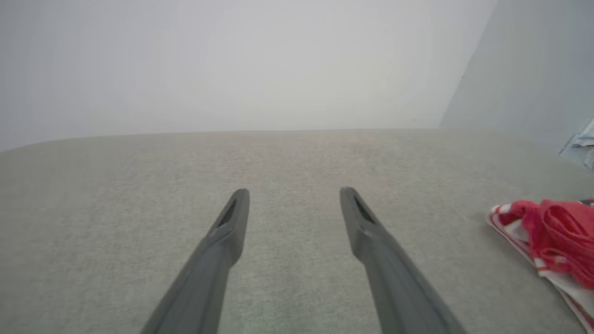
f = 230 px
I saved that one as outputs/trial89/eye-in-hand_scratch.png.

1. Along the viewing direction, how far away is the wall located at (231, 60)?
19.2 inches.
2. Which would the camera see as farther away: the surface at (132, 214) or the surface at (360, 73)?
The surface at (360, 73).
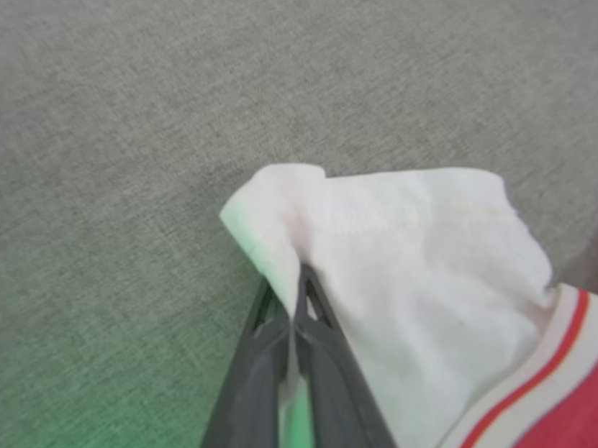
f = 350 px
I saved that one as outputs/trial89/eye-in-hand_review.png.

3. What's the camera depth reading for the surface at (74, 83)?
5.5 inches.
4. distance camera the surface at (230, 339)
4.8 inches.
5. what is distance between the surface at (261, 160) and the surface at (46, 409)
4.3 inches.
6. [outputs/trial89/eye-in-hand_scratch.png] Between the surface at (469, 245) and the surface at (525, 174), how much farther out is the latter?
5.0 inches.
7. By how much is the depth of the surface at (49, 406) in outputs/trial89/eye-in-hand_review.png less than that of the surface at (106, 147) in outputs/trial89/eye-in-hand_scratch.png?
8.5 inches.
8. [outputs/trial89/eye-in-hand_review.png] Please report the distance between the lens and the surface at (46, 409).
4.2 inches.
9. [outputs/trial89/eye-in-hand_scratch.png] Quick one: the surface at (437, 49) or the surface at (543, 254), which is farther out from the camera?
The surface at (437, 49).
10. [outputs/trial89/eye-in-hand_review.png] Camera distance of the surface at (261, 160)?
5.6 inches.
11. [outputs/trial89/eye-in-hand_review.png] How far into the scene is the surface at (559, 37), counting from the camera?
8.0 inches.
